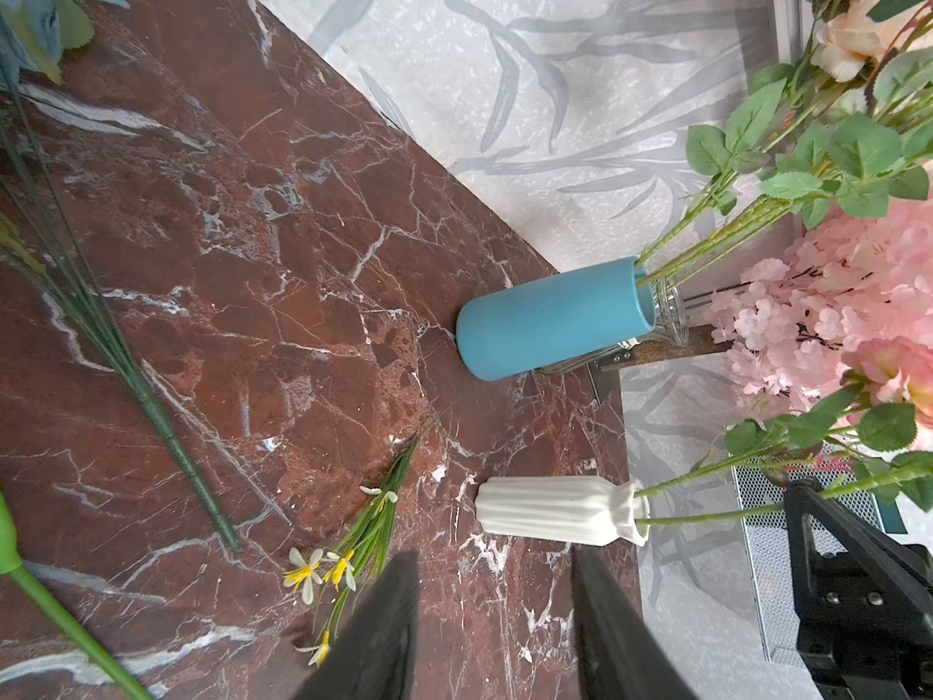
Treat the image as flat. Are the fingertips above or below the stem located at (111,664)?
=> above
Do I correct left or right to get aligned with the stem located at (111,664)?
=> left
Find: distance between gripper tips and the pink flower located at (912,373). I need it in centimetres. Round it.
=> 32 cm
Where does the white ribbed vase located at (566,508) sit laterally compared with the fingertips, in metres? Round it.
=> 0.07 m to the right
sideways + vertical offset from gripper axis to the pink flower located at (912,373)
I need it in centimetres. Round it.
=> 28 cm to the right; 4 cm down
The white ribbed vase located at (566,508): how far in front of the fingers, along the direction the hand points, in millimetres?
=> 205 mm
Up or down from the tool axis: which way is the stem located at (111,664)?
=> down
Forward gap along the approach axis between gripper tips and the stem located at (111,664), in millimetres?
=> 50 mm
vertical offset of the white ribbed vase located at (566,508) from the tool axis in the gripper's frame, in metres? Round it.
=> 0.21 m down
